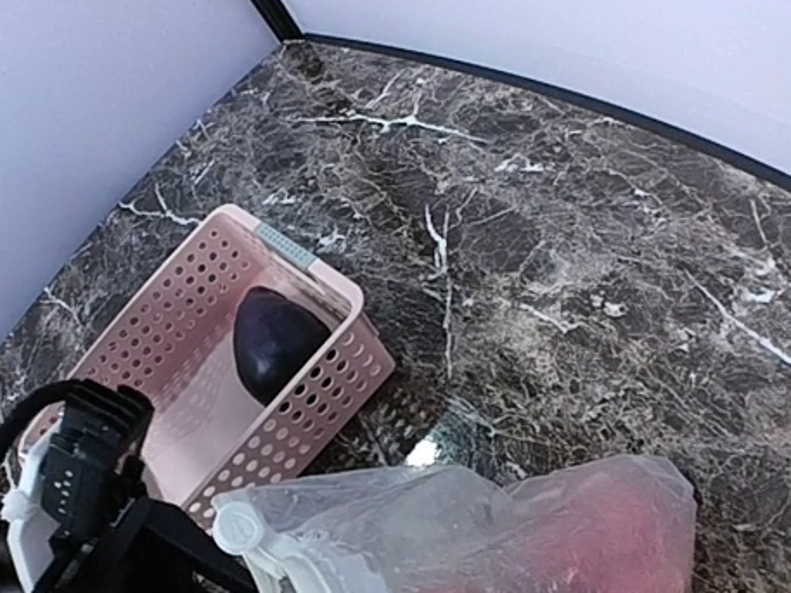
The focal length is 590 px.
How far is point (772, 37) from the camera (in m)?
0.29
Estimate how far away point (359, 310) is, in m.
0.37
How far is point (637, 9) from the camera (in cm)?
36.3
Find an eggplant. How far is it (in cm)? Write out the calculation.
Pixel: (276, 337)
Opposite edges: (237, 372), (297, 304)
Size in pixels = √((297 − 237)² + (372 − 304)²) = 91 px
True size ≈ 6.4 cm
Distance from the camera = focal length × true size / size in pixels = 590 × 6.4 / 91 = 41.5 cm
